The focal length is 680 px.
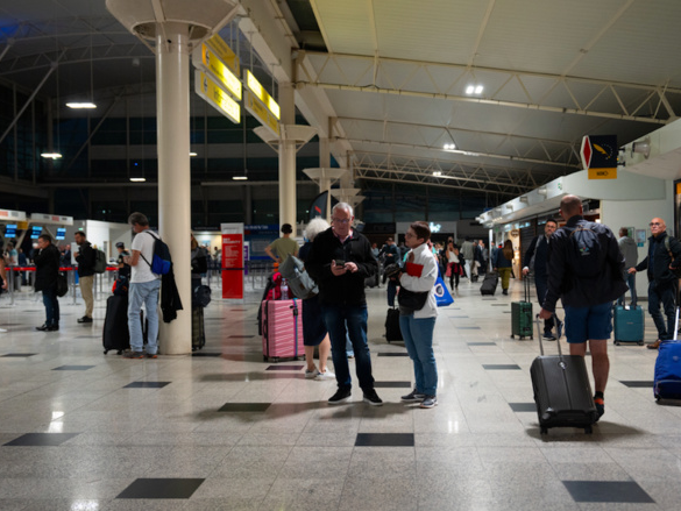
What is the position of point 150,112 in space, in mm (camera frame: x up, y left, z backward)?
(8171, 10826, -39185)

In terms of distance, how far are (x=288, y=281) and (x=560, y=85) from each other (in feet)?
39.8

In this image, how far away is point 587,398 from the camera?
4.17 meters

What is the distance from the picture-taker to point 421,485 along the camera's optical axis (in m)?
3.23

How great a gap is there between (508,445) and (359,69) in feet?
47.0

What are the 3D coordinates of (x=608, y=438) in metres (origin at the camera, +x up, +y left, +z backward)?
(-1.10, -1.60, -4.08)

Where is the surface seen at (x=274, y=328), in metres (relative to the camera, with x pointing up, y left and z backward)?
(-0.77, 0.70, -7.23)

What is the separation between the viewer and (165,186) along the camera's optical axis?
26.1 feet

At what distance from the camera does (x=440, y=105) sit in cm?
1936

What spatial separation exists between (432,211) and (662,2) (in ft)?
116

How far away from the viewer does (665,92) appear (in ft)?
49.7

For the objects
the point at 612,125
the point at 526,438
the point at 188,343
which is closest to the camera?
the point at 526,438

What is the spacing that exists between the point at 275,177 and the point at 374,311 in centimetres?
2567

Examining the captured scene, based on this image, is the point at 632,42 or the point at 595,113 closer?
the point at 632,42

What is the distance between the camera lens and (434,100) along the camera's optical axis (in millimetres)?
18941

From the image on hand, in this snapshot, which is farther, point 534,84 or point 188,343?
point 534,84

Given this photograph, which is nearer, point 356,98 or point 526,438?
point 526,438

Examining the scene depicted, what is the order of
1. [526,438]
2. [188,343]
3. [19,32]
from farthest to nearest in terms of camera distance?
[19,32], [188,343], [526,438]

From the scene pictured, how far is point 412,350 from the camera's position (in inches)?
202

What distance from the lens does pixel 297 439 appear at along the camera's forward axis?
13.6 ft

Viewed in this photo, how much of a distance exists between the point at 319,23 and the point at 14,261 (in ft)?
48.7

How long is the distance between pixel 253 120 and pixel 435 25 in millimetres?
27488

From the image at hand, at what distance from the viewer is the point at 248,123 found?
3872 centimetres
